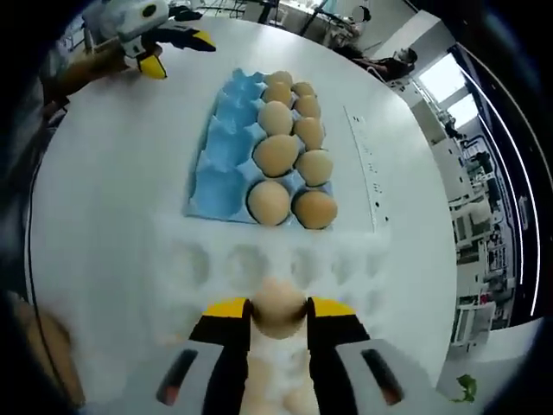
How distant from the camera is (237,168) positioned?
16.5 centimetres

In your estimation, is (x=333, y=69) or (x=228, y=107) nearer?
(x=228, y=107)

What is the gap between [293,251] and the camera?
16.7 centimetres

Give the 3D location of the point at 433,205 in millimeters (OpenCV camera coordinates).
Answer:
(492, -31, 426)

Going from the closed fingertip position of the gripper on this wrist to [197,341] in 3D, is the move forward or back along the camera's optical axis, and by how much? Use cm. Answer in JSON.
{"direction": "back", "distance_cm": 6.8}

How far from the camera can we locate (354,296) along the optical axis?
0.602ft

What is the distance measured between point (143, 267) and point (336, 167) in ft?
0.94

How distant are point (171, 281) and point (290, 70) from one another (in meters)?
0.44

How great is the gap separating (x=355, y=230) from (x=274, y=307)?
0.623 ft

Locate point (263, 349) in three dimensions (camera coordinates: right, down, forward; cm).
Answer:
(-1.4, 12.1, 13.1)

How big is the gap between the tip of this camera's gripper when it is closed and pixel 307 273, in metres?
0.04

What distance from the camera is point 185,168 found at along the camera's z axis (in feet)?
0.58

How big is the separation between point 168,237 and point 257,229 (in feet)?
0.26

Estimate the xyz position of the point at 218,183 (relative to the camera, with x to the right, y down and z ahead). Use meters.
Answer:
(-0.057, -0.029, 0.162)

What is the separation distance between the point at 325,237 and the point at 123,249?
21.0 cm

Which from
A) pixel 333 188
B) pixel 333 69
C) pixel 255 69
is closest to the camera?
pixel 333 188

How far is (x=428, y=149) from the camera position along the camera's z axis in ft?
1.94

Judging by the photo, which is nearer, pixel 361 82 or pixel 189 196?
pixel 189 196

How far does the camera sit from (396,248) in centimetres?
27.9

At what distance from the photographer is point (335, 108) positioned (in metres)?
0.32

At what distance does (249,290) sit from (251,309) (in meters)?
0.04

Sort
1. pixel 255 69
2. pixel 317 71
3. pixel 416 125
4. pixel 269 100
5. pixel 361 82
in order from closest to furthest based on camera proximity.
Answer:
pixel 269 100, pixel 255 69, pixel 317 71, pixel 361 82, pixel 416 125

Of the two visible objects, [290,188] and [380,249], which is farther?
[380,249]

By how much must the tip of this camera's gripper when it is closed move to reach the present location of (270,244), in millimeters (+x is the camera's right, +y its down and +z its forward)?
(-18, -29, 33)

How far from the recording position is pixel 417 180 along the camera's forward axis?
40.6 centimetres

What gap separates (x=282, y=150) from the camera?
0.17 meters

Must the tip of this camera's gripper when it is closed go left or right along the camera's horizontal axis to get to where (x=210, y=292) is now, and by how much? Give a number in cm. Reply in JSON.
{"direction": "left", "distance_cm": 6.6}
